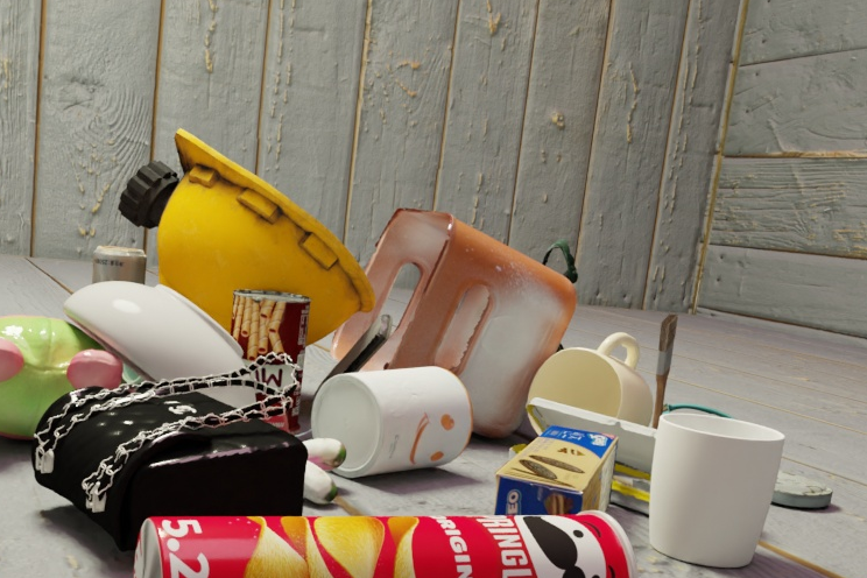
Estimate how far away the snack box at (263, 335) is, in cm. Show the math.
Edge pixels: (301, 296), (290, 429)
Actual span ≈ 11.8 cm
Span in the image = √((301 - 290)² + (429 - 296)²) = 133 px
Focal length ≈ 1070 px
Distance from the camera = focal length × actual span / span in the image = 1070 × 11.8 / 133 = 94.9 cm
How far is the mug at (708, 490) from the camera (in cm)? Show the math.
Edge pixels: (716, 416), (717, 568)
Actual span ≈ 10.5 cm
Span in the image = √((717 - 716)² + (568 - 416)²) = 152 px
Distance from the camera = focal length × actual span / span in the image = 1070 × 10.5 / 152 = 73.9 cm
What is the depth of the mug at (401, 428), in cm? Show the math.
Edge pixels: (311, 431), (471, 408)
Actual span ≈ 12.8 cm
Span in the image = √((471 - 311)² + (431 - 408)²) = 162 px
Distance from the camera = focal length × actual span / span in the image = 1070 × 12.8 / 162 = 84.5 cm
